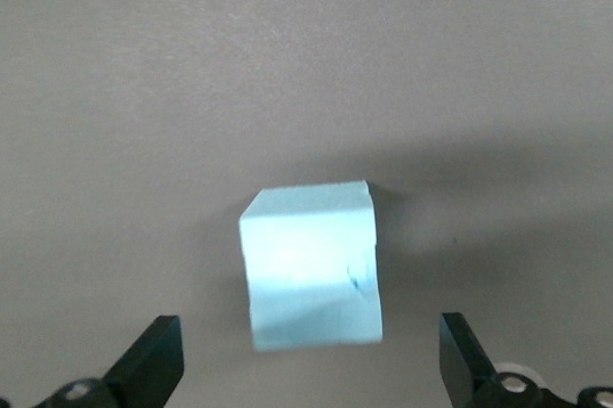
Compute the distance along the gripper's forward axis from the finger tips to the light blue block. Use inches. 1.0 in
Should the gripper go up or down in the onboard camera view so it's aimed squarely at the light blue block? up
